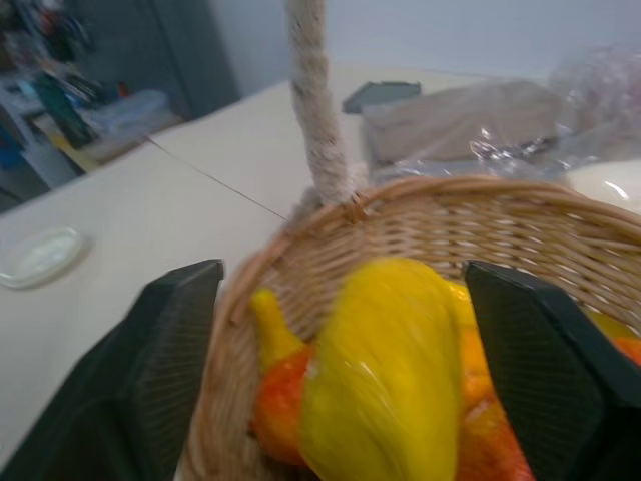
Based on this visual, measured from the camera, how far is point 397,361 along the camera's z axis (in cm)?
11.2

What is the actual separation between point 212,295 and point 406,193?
15.6 cm

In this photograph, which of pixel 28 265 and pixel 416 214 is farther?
pixel 28 265

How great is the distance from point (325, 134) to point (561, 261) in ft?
0.462

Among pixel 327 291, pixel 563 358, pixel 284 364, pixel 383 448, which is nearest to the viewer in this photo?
pixel 563 358

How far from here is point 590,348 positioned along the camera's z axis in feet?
0.204

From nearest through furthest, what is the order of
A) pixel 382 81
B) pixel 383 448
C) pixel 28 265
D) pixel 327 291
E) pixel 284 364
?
pixel 383 448, pixel 284 364, pixel 327 291, pixel 28 265, pixel 382 81

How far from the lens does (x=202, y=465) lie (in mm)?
135

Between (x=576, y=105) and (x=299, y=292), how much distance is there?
33.6 cm

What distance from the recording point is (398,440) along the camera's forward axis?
10.1 centimetres

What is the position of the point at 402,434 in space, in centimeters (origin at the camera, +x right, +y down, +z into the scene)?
(2.2, 5.0, 10.1)

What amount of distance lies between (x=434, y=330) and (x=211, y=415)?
93 millimetres

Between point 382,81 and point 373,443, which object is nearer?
point 373,443

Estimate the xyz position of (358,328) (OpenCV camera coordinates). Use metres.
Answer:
(0.013, 0.027, 0.123)

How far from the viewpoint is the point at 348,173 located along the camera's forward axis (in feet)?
0.699

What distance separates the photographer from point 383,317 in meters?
0.124

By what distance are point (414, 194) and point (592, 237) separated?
0.089 meters

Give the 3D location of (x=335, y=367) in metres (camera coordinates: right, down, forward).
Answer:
(0.006, 0.037, 0.117)

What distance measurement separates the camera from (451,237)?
237 millimetres

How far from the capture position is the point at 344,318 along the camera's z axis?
131mm

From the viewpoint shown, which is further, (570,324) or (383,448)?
(383,448)

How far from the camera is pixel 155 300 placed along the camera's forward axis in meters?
0.072
